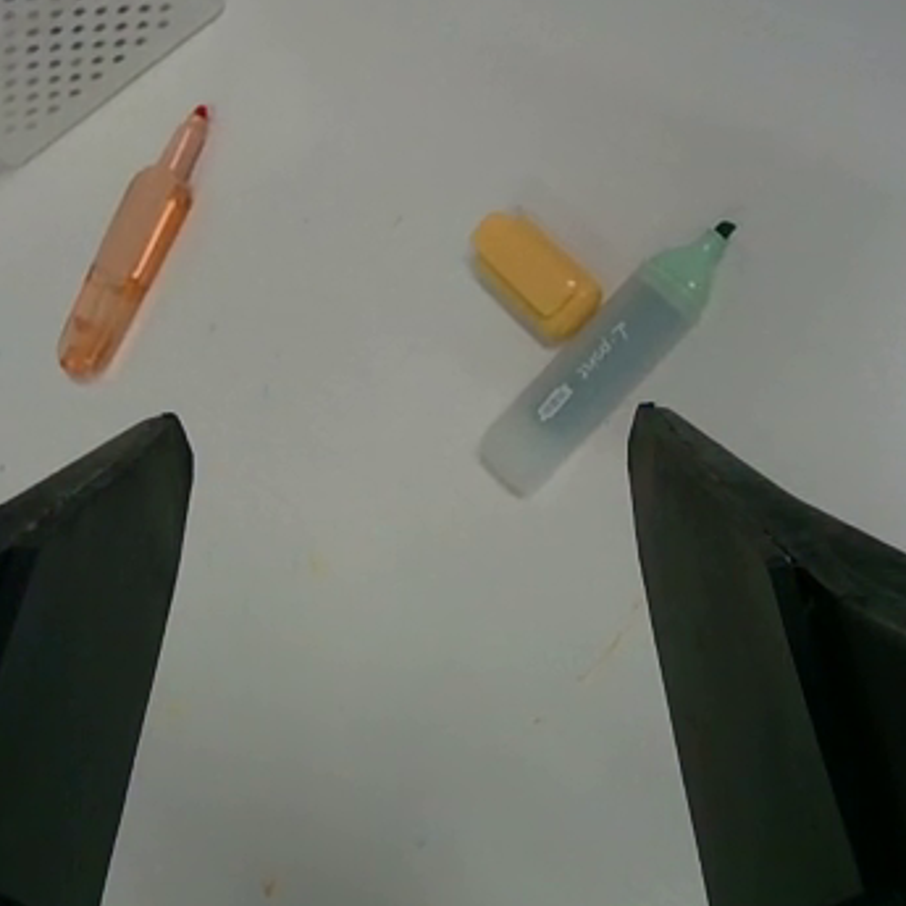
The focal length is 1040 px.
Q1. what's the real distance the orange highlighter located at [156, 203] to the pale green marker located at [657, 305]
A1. I get 20 cm.

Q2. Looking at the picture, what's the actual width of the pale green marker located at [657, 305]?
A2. 2 cm wide.

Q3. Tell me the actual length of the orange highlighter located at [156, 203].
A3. I'd put the orange highlighter located at [156, 203] at 12 cm.

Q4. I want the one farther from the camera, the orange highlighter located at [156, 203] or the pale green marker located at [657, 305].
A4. The orange highlighter is further away.

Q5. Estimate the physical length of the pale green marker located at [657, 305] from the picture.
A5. It measures roughly 11 cm.

